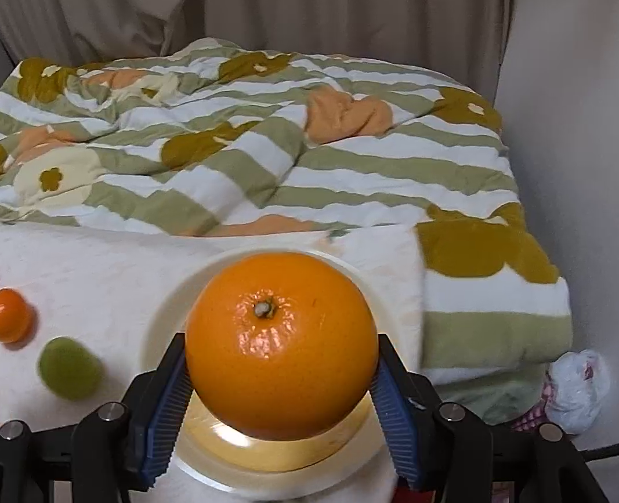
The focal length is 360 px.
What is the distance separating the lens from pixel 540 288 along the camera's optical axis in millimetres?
401

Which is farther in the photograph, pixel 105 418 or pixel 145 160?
pixel 145 160

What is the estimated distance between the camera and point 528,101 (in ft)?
2.69

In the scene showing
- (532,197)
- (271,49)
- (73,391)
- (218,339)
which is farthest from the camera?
(271,49)

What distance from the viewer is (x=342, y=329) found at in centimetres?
9.0

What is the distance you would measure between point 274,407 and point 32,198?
2.942 feet

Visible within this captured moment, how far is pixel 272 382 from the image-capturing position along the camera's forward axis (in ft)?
0.27

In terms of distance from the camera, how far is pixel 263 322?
3.46 inches

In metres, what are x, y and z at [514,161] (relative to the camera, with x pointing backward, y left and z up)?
(-0.947, -0.641, 0.275)

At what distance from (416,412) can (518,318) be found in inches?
15.96

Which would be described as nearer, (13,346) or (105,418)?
(105,418)

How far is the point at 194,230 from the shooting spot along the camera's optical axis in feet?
1.82

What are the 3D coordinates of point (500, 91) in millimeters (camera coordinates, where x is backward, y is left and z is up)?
(-1003, -666, 539)

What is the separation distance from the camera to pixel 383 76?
97.8 cm

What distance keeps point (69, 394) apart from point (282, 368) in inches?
9.60

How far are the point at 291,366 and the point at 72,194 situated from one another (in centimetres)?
81.5

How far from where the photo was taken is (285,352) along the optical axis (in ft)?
0.28

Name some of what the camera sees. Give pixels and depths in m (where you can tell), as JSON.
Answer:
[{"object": "white bag", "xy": [580, 382]}, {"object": "white floral cloth", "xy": [116, 274], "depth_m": 0.321}, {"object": "cream plate", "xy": [162, 321], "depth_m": 0.261}, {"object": "quilt", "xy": [255, 158], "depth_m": 0.651}, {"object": "large orange", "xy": [281, 347], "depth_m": 0.085}]
